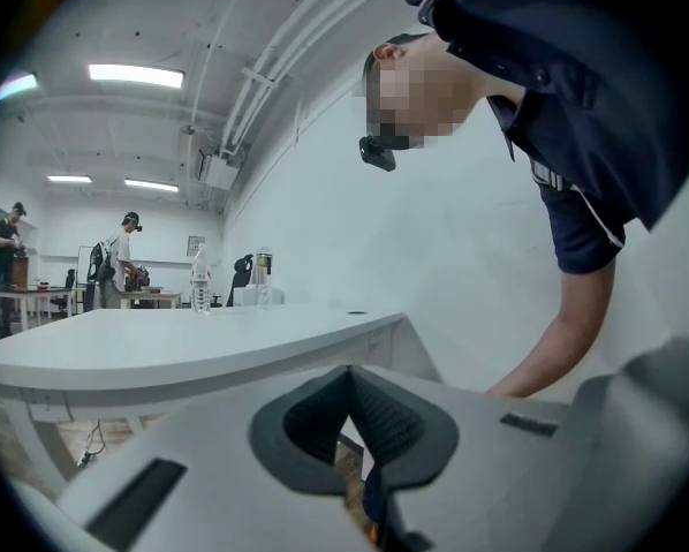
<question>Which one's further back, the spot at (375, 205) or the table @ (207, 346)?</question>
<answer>spot at (375, 205)</answer>
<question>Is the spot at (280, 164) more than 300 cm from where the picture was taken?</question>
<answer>No.</answer>
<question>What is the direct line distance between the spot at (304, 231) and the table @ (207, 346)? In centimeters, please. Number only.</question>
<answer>93.0</answer>
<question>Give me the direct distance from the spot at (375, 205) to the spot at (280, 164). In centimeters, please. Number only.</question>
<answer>137.6</answer>
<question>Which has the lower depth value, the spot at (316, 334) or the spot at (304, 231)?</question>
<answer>spot at (316, 334)</answer>
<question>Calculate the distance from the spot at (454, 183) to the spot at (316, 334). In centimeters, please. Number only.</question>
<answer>57.5</answer>
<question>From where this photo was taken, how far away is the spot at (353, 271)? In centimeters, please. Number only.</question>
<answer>73.5</answer>
